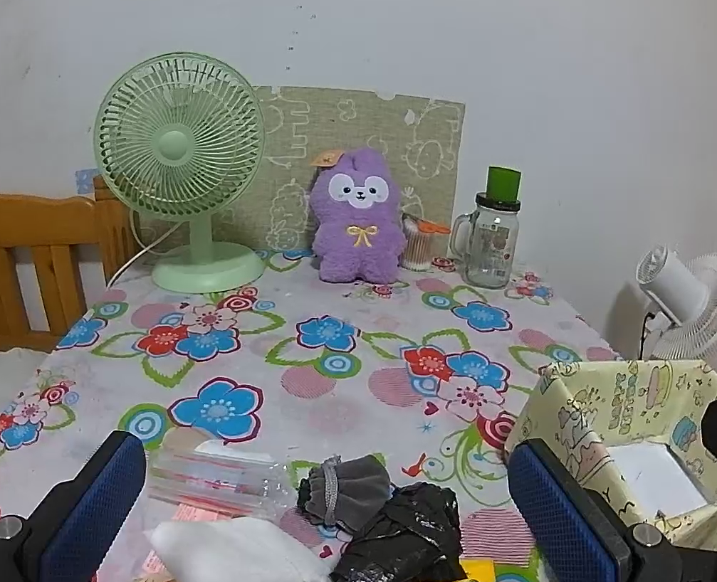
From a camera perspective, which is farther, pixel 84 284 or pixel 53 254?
pixel 84 284

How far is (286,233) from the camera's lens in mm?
762

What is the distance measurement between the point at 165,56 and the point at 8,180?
0.50 meters

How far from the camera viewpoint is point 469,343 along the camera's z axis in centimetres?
51.8

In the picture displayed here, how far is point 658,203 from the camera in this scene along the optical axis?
2.675 feet

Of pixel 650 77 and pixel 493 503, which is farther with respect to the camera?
pixel 650 77

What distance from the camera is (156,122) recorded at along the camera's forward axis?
44.6cm

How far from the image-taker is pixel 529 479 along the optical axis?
3.74 inches

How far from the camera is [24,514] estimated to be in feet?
0.72

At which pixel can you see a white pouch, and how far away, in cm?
[242, 575], 17.6 cm

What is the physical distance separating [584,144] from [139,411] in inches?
33.69

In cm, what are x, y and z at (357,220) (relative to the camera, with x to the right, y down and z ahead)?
(-0.1, -10.3, 64.0)

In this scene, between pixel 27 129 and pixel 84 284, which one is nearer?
pixel 27 129

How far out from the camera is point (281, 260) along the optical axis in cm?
71.8

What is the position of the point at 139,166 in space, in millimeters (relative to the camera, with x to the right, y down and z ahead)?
(-260, -154, 465)

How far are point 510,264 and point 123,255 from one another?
653 millimetres

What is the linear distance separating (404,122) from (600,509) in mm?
717

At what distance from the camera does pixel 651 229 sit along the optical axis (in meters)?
0.84
